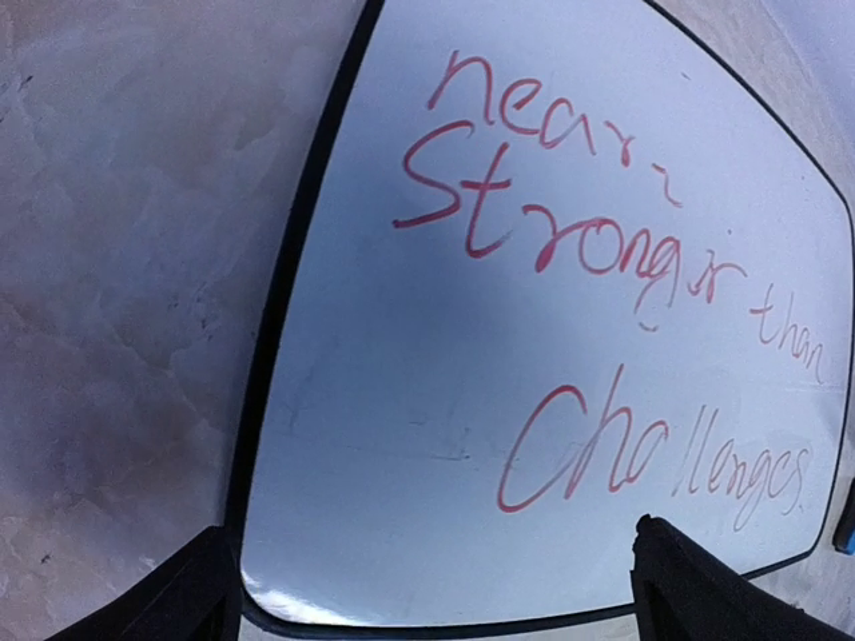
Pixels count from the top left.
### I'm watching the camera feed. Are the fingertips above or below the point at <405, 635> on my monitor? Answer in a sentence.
In the image, the fingertips are above the point at <405, 635>.

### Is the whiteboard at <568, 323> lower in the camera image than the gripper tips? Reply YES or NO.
NO.

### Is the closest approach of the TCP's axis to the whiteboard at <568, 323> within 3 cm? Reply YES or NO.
NO

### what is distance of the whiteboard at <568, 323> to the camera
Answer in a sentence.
By my estimate, the whiteboard at <568, 323> is 15.7 cm from the camera.

